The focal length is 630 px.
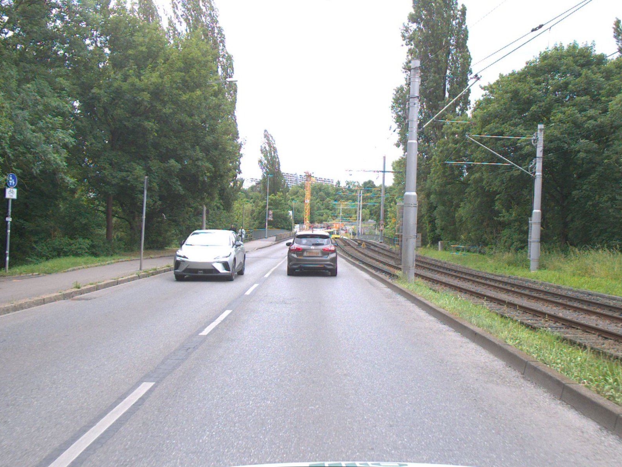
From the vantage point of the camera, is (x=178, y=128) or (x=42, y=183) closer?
(x=42, y=183)

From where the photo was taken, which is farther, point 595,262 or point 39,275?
point 595,262

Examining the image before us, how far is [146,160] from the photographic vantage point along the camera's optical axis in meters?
30.0

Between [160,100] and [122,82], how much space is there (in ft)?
7.72

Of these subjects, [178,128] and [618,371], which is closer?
[618,371]

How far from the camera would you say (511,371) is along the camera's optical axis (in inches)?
276

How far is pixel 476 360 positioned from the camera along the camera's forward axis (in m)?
7.61

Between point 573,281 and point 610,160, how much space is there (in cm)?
931

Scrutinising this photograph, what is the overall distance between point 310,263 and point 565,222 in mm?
22220

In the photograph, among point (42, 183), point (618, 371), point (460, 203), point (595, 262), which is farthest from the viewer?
point (460, 203)

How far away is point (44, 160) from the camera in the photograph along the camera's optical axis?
22383mm

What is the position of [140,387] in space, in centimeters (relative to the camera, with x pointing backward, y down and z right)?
(-615, 143, -165)

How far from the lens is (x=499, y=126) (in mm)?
36645

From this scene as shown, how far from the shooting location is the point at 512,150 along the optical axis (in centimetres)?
3609

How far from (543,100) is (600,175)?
607 cm

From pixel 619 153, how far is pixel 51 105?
27654mm

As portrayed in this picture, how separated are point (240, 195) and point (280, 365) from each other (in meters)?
66.0

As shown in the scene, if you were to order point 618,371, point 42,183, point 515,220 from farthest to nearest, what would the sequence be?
point 515,220
point 42,183
point 618,371

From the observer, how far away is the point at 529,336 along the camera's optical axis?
29.1ft

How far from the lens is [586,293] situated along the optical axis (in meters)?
22.9

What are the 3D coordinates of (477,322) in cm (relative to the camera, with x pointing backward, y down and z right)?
(-993, 135, 265)

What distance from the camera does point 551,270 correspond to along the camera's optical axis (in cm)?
2833

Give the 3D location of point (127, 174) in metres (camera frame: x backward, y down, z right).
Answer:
(-27.64, -2.43, -8.01)
